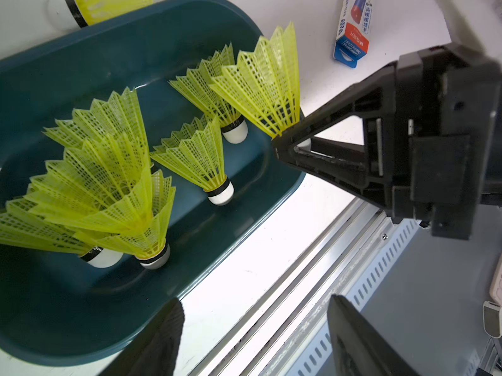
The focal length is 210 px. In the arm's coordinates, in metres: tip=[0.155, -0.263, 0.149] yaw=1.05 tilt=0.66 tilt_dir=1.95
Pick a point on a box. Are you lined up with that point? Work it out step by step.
Box: at (349, 49)
Where the gripper would land, going straight down: (218, 261)
Error right in the picture: about 0.201 m
Error up in the picture: about 0.237 m
Picture right, in the arm's axes = (cos(yaw), sin(yaw)) = (cos(1.05), sin(1.05)) = (0.498, 0.867)
Picture up, in the arm's axes = (-sin(yaw), cos(yaw)) = (-0.867, 0.498)
Move = error right * picture right + error up * picture up = 0.201 * (0.498, 0.867) + 0.237 * (-0.867, 0.498) = (-0.105, 0.292) m
New position = tip + move = (0.155, -0.263) + (-0.105, 0.292) = (0.050, 0.029) m
Length of the move = sqrt((-0.105)^2 + 0.292^2) = 0.310 m
Lined up (within 0.02 m)? 0.310 >= 0.02, so no
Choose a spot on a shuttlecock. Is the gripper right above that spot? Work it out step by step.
Shuttlecock: at (191, 84)
Where the gripper would land, going straight down: (218, 261)
Error right in the picture: about -0.016 m
Error up in the picture: about 0.136 m
Picture right, in the arm's axes = (cos(yaw), sin(yaw)) = (cos(1.05), sin(1.05)) = (0.498, 0.867)
Picture up, in the arm's axes = (-sin(yaw), cos(yaw)) = (-0.867, 0.498)
Move = error right * picture right + error up * picture up = -0.016 * (0.498, 0.867) + 0.136 * (-0.867, 0.498) = (-0.126, 0.054) m
New position = tip + move = (0.155, -0.263) + (-0.126, 0.054) = (0.029, -0.209) m
Length of the move = sqrt((-0.126)^2 + 0.054^2) = 0.137 m
Lined up (within 0.02 m)? 0.137 >= 0.02, so no
